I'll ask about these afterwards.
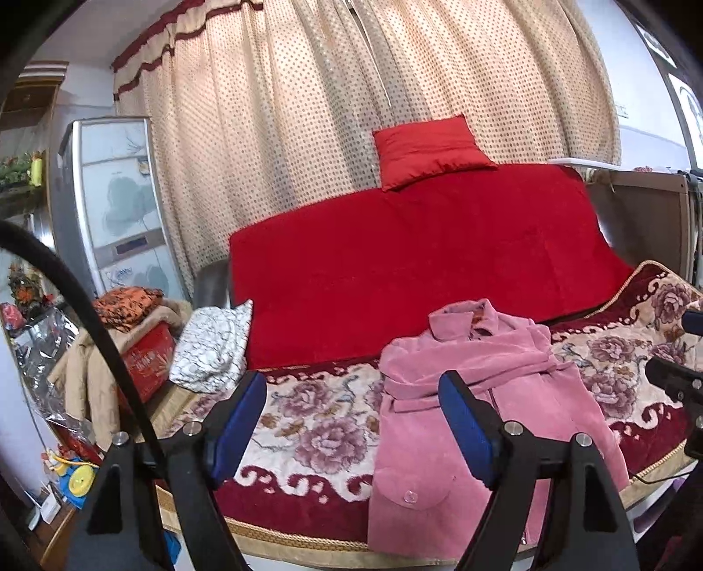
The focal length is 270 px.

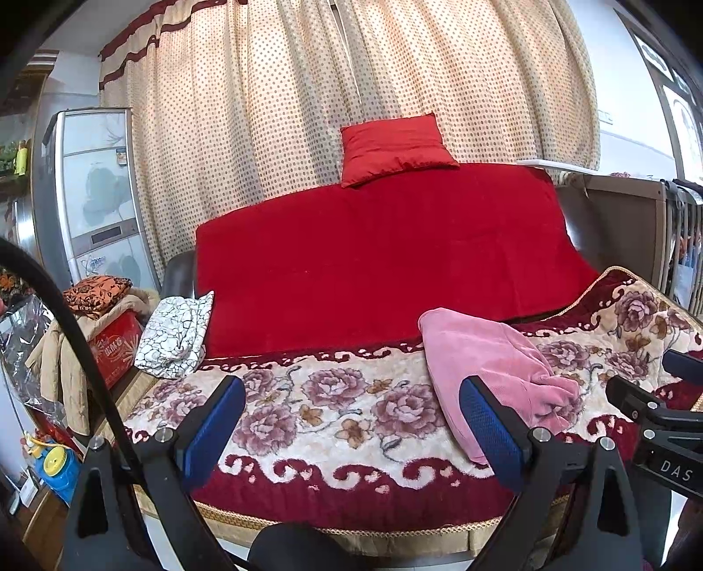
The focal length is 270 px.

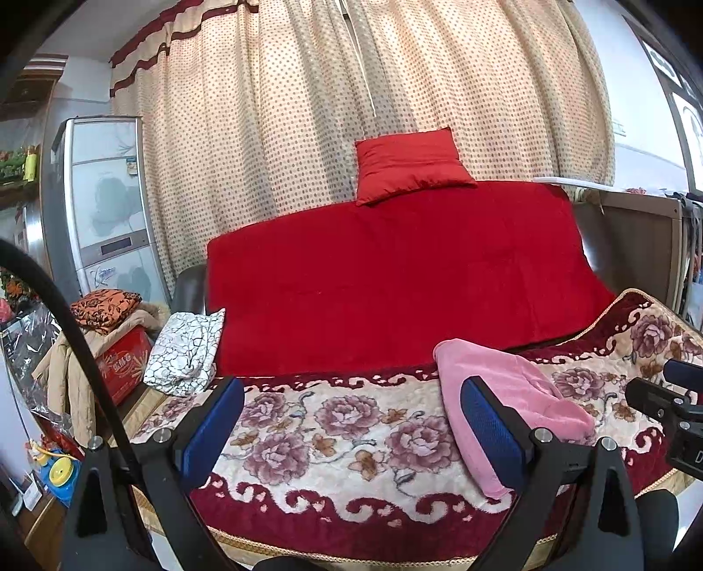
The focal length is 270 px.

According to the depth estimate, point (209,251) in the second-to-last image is 916 mm from the camera.
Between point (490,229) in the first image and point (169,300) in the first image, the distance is 1108 mm.
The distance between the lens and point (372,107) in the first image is 916 mm.
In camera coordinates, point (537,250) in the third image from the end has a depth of 634 mm.
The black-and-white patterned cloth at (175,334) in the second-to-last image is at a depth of 731 mm.
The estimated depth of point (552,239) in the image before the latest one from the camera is 667 mm.
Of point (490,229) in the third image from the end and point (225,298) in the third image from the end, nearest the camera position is point (490,229) in the third image from the end.
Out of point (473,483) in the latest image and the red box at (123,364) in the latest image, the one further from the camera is the red box at (123,364) in the latest image.
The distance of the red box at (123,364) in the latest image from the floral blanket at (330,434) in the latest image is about 679 mm.
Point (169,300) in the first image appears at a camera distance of 837 mm.
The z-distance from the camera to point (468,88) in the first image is 785 mm.
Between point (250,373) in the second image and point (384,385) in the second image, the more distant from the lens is point (250,373) in the second image.
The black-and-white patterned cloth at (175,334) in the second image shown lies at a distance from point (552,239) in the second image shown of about 1246 mm.
